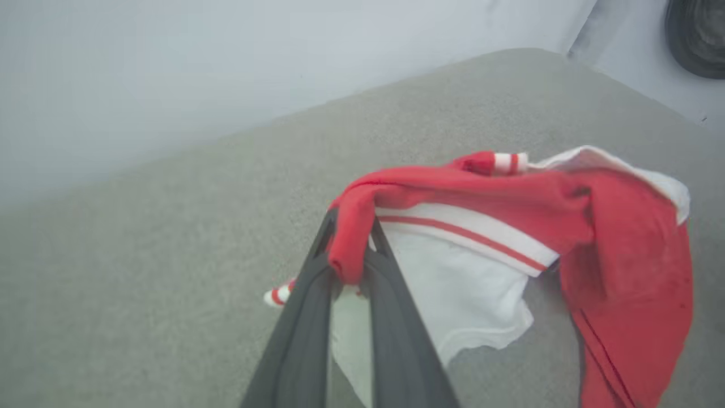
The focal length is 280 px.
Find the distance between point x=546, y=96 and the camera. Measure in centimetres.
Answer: Seen from the camera, point x=546, y=96 lies at a depth of 39.1 cm.
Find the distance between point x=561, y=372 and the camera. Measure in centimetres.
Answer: Seen from the camera, point x=561, y=372 lies at a depth of 17.1 cm.
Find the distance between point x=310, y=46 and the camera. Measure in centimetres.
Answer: Seen from the camera, point x=310, y=46 lies at a depth of 42.7 cm.
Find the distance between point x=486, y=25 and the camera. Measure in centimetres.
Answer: Seen from the camera, point x=486, y=25 lies at a depth of 56.1 cm.
